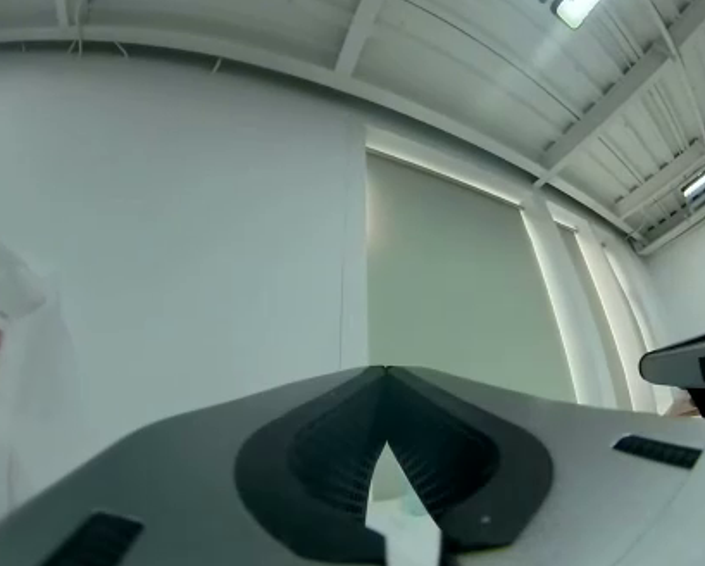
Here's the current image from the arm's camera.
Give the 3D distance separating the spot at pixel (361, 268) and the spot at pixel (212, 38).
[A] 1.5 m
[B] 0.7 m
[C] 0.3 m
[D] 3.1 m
[A] 1.5 m
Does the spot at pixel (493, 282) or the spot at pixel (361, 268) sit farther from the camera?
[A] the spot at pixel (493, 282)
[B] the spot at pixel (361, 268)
[A] the spot at pixel (493, 282)
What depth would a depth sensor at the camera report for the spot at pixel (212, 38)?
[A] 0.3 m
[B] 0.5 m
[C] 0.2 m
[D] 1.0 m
[D] 1.0 m
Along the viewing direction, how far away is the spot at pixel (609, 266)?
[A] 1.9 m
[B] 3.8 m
[A] 1.9 m
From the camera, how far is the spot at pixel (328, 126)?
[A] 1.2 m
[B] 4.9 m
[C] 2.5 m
[A] 1.2 m
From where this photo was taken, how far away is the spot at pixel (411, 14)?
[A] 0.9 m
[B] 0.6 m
[A] 0.9 m
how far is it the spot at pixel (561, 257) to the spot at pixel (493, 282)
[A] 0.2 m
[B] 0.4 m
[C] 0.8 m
[C] 0.8 m
